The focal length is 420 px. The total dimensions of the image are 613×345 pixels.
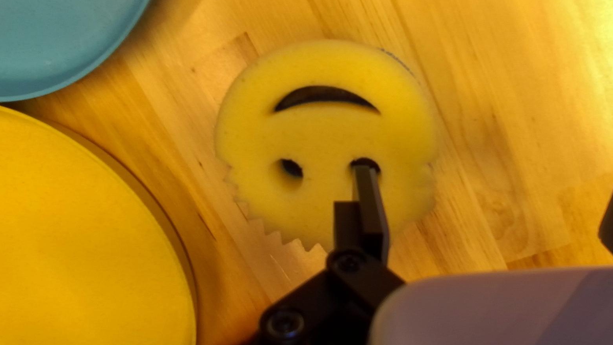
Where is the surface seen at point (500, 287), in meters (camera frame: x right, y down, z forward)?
(0.035, 0.021, 0.074)

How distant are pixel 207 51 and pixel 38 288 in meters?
0.215

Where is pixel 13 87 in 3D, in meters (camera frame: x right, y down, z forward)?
(-0.161, -0.047, 0.237)

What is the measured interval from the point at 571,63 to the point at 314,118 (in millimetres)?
121

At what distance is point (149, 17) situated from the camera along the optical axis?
22.4cm

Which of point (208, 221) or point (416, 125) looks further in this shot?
point (208, 221)

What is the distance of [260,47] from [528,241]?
0.574 feet

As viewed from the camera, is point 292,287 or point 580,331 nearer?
point 580,331

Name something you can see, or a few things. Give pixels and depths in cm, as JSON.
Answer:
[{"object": "smiling yellow sponge", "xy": [321, 132], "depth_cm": 18.6}]

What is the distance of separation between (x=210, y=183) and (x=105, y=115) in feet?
0.236

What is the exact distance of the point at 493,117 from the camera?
8.06 inches

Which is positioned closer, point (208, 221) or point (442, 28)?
point (442, 28)

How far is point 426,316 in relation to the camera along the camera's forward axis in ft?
0.229

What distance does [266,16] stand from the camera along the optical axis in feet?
0.696

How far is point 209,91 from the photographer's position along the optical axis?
9.09 inches

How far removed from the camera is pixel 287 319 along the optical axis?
9.2cm

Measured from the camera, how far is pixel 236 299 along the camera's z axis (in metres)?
0.273

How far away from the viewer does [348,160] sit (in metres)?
0.188
